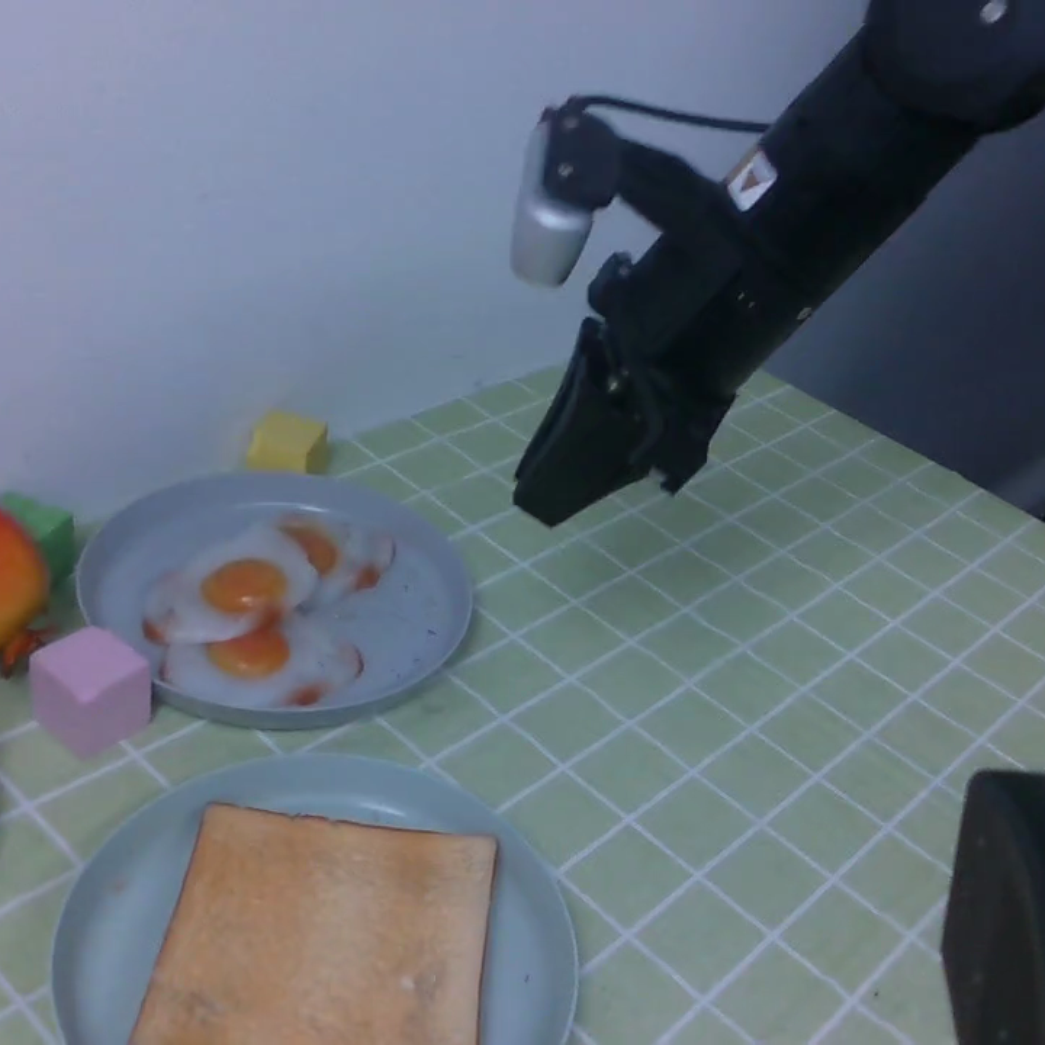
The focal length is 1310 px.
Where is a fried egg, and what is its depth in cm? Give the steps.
Pixel: (283, 665)
Endpoints: (180, 690), (355, 648)
Size in the image = √((355 − 180)² + (690 − 648)²) = 180 px
True size ≈ 8.9 cm
Distance from the camera = focal length × true size ÷ size in the image = 1310 × 8.9 ÷ 180 = 64.8 cm
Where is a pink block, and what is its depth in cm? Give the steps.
Pixel: (90, 672)
Endpoints: (35, 717), (145, 662)
Size in the image = √((145 − 35)² + (717 − 662)²) = 123 px
True size ≈ 5.2 cm
Distance from the camera = focal length × true size ÷ size in the image = 1310 × 5.2 ÷ 123 = 55.4 cm
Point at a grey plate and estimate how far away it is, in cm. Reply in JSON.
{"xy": [330, 785], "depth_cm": 56.3}
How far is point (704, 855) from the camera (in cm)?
58.7
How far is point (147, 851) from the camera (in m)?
0.523
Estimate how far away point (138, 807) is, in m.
0.546
